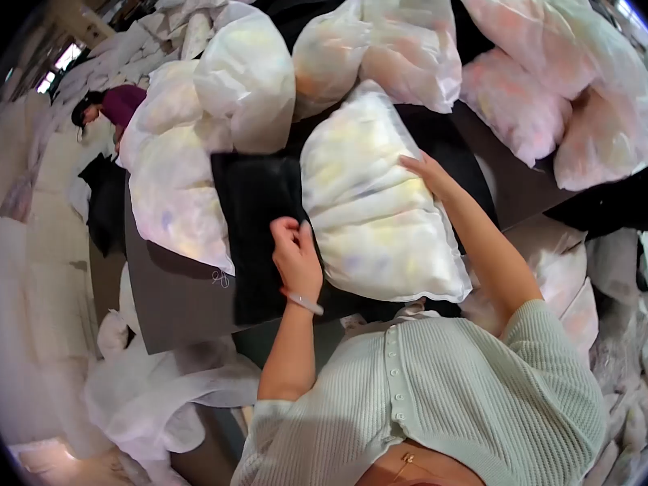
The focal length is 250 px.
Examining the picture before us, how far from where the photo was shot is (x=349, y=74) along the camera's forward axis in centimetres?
42.9

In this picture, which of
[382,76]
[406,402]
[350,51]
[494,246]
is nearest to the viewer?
[406,402]

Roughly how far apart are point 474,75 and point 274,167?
524mm

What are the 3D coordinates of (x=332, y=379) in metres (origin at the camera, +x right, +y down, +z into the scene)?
(0.009, 0.178, 0.290)

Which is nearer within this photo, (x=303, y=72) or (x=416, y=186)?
(x=416, y=186)

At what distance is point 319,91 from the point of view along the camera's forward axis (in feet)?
1.594

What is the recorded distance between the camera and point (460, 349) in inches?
9.80

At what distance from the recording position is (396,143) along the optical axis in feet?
1.220

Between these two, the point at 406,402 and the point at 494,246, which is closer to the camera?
the point at 406,402

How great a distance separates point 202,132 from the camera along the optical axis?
45.2 cm

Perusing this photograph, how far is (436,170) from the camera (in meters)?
0.356

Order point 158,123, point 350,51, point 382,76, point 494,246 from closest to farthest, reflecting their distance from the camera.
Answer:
point 494,246, point 350,51, point 382,76, point 158,123

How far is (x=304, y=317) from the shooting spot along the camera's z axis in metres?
0.335

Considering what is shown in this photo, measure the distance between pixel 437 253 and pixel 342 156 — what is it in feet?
0.664

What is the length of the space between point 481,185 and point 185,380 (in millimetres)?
1517

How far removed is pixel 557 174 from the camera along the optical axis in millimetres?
419

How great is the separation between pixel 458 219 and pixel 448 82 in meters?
0.277

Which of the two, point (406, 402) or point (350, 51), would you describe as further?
point (350, 51)

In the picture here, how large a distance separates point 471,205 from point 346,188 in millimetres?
195

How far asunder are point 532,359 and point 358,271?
10.34 inches

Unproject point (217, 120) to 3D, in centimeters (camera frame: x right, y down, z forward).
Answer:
(-23.0, -26.3, 45.2)

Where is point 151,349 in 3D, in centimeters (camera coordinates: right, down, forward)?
(-60.4, 35.7, 64.8)

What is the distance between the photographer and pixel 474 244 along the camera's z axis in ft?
1.054
